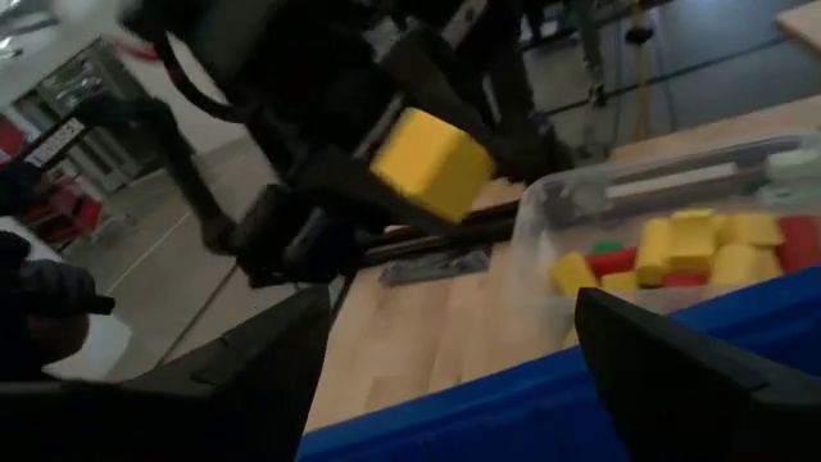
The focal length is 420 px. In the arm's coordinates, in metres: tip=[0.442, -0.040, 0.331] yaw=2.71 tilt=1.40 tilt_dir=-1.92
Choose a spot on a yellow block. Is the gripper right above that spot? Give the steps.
Yellow block: pixel (431, 162)
Where the gripper would land: below the picture
Offset right in the picture: about 0.002 m
Offset up in the picture: about 0.063 m
Picture right, in the arm's axes = (cos(yaw), sin(yaw)) = (cos(2.71), sin(2.71)) = (-0.908, 0.418)
Picture up, in the arm's axes = (-sin(yaw), cos(yaw)) = (-0.418, -0.908)
Move = offset right * picture right + offset up * picture up = 0.002 * (-0.908, 0.418) + 0.063 * (-0.418, -0.908) = (-0.028, -0.056) m
Target = tip + move = (0.442, -0.040) + (-0.028, -0.056) = (0.414, -0.096) m
Length of the move = sqrt((-0.028)^2 + (-0.056)^2) = 0.063 m
Lined up (within 0.02 m)? 0.063 >= 0.02, so no
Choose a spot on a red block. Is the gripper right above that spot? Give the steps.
Red block: pixel (613, 262)
Where the gripper would land: below the picture
Offset right in the picture: about 0.108 m
Offset up in the picture: about 0.267 m
Picture right, in the arm's axes = (cos(yaw), sin(yaw)) = (cos(2.71), sin(2.71)) = (-0.908, 0.418)
Picture up, in the arm's axes = (-sin(yaw), cos(yaw)) = (-0.418, -0.908)
Move = offset right * picture right + offset up * picture up = 0.108 * (-0.908, 0.418) + 0.267 * (-0.418, -0.908) = (-0.210, -0.197) m
Target = tip + move = (0.442, -0.040) + (-0.210, -0.197) = (0.232, -0.237) m
Length of the move = sqrt((-0.210)^2 + (-0.197)^2) = 0.288 m
Lined up (within 0.02 m)? 0.288 >= 0.02, so no
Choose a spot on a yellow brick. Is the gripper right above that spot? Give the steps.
Yellow brick: pixel (574, 276)
Where the gripper would land: below the picture
Offset right in the picture: about 0.066 m
Offset up in the picture: about 0.266 m
Picture right, in the arm's axes = (cos(yaw), sin(yaw)) = (cos(2.71), sin(2.71)) = (-0.908, 0.418)
Picture up, in the arm's axes = (-sin(yaw), cos(yaw)) = (-0.418, -0.908)
Move = offset right * picture right + offset up * picture up = 0.066 * (-0.908, 0.418) + 0.266 * (-0.418, -0.908) = (-0.171, -0.214) m
Target = tip + move = (0.442, -0.040) + (-0.171, -0.214) = (0.271, -0.254) m
Length of the move = sqrt((-0.171)^2 + (-0.214)^2) = 0.274 m
Lined up (within 0.02 m)? 0.274 >= 0.02, so no
